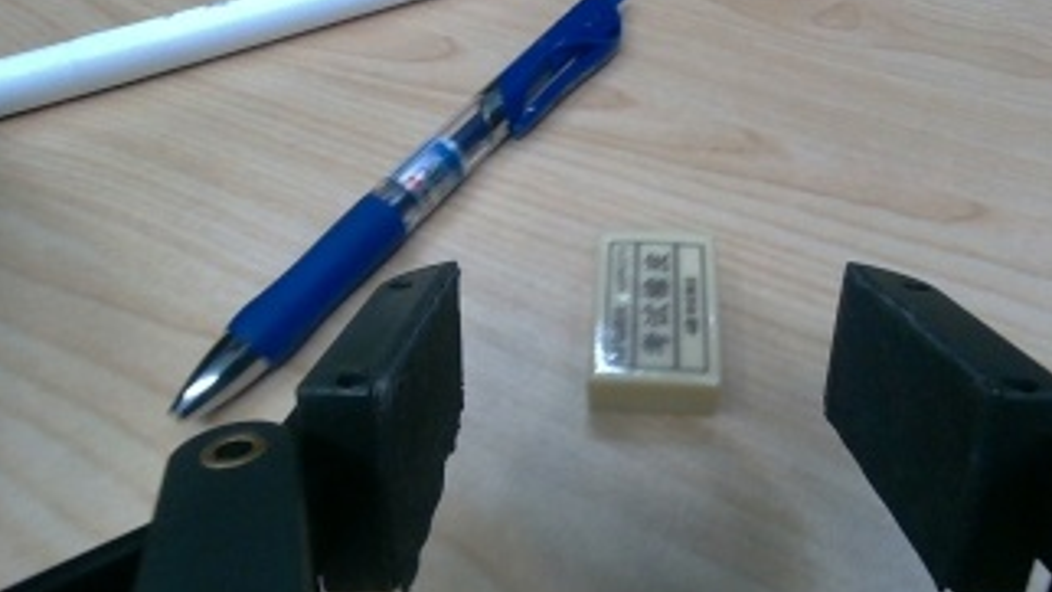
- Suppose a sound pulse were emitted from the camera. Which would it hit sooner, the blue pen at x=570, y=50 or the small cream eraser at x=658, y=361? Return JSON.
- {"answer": "the small cream eraser"}
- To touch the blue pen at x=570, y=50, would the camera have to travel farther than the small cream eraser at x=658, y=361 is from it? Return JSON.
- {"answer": "yes"}
